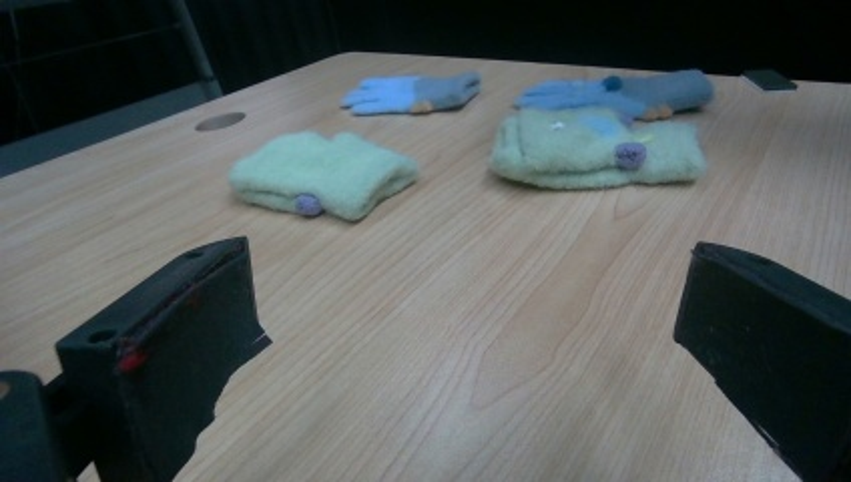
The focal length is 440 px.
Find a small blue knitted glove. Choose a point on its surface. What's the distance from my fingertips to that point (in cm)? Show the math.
Where the fingertips would meet: at (462, 270), depth ≈ 11.4 cm
Small blue knitted glove: at (408, 95), depth ≈ 39.3 cm
Ahead = object depth - fingertip depth = 39.3 - 11.4 = 27.9 cm
Right of the fingertips ≈ -2.5 cm
Down from the fingertips ≈ -13.9 cm
Total distance = sqrt(ahead^2 + right^2 + down^2) = sqrt(27.9^2 + (-2.5)^2 + (-13.9)^2) = 31.3 cm
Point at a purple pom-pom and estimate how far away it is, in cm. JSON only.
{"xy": [631, 151], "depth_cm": 23.5}
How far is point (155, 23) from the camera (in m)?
1.279
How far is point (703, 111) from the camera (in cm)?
31.1
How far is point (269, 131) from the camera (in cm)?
39.4
